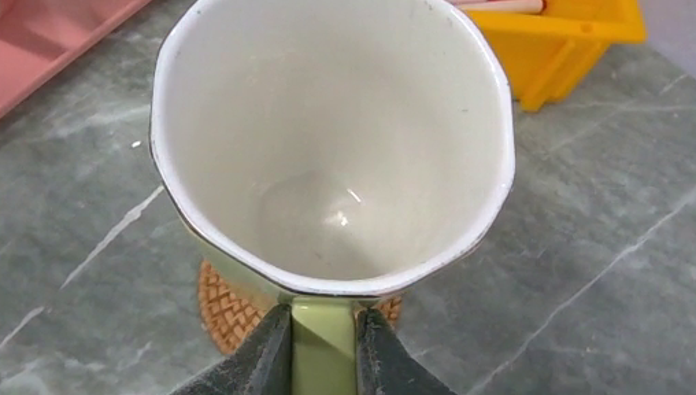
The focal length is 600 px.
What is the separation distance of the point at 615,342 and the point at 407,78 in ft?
0.818

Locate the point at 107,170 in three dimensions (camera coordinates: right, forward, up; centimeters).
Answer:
(-13.1, 32.6, 1.4)

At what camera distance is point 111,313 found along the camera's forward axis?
0.970 feet

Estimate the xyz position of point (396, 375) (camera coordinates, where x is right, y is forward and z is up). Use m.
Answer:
(0.008, 0.095, -0.029)

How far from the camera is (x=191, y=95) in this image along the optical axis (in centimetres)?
14.1

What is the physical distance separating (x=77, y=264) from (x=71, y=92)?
102mm

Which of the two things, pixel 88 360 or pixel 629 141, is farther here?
pixel 629 141

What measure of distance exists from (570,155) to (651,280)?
0.296 ft

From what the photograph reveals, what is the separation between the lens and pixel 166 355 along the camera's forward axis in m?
0.291

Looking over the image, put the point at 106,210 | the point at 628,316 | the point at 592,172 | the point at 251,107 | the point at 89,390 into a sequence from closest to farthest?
1. the point at 251,107
2. the point at 89,390
3. the point at 106,210
4. the point at 628,316
5. the point at 592,172

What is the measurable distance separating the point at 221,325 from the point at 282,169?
0.466 feet

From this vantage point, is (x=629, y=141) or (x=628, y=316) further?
(x=629, y=141)

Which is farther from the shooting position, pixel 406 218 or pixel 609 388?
pixel 609 388

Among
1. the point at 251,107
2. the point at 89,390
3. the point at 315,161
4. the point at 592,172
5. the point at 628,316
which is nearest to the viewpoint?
the point at 251,107

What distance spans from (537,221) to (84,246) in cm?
25.5

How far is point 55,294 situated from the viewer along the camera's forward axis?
29.5 centimetres

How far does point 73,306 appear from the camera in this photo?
294 millimetres

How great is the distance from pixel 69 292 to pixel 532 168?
10.74 inches

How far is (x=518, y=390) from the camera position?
0.312 m

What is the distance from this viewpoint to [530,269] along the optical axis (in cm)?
34.2

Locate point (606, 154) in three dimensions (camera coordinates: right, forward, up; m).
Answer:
(0.166, 0.382, 0.027)

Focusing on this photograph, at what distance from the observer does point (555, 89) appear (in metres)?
0.362

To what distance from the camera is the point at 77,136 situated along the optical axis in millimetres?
331
